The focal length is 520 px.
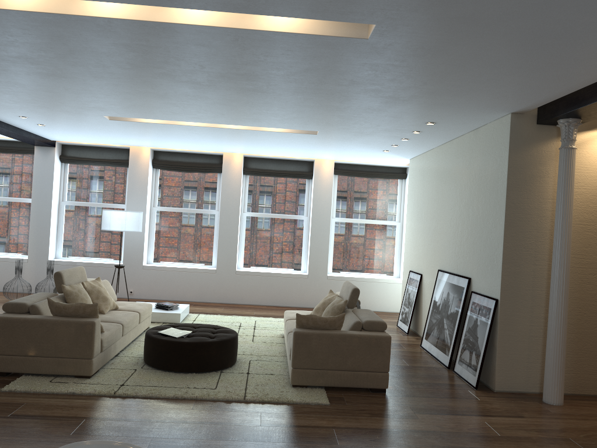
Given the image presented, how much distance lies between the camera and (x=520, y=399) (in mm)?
5338

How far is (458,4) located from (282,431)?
3.32 m

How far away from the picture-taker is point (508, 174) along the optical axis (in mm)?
5549

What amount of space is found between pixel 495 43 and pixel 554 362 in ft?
11.0

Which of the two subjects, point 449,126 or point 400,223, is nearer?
point 449,126

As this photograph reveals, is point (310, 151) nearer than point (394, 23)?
No

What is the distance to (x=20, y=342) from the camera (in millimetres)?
5038

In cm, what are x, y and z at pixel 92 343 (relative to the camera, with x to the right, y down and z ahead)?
(-203, 117, 508)

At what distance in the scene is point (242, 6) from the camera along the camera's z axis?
3.24m

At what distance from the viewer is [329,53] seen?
402 centimetres

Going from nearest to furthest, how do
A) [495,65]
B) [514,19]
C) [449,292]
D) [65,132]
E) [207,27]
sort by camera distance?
[514,19] → [207,27] → [495,65] → [449,292] → [65,132]

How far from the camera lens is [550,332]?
207 inches

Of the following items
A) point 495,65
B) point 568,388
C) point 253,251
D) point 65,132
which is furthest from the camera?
point 253,251

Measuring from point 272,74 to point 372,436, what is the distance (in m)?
3.21

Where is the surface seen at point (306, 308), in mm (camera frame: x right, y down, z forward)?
(158, 1696, 10409)

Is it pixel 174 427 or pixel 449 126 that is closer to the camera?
pixel 174 427

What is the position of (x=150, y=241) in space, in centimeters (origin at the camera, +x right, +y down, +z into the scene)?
(-303, 35, 1059)

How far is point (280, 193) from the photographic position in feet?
35.4

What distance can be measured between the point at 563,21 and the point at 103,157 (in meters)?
9.19

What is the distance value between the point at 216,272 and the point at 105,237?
240 centimetres

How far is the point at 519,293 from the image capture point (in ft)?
18.2

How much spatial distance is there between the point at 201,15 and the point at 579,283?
471 cm

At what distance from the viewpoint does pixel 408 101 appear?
5.35m
